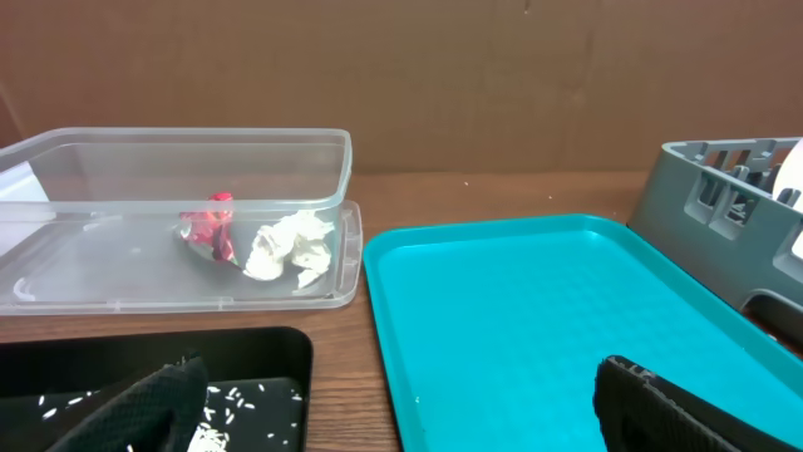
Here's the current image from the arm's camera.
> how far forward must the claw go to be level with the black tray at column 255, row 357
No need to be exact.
140 mm more.
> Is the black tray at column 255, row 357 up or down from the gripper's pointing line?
It's down in the gripper's frame.
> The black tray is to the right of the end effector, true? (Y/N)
N
